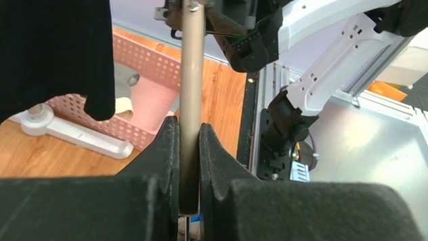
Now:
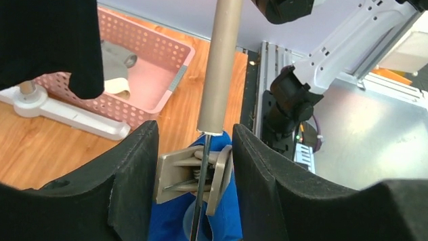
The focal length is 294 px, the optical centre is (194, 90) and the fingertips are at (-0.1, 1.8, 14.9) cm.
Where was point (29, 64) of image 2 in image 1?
[44, 90]
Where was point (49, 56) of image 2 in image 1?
[62, 81]
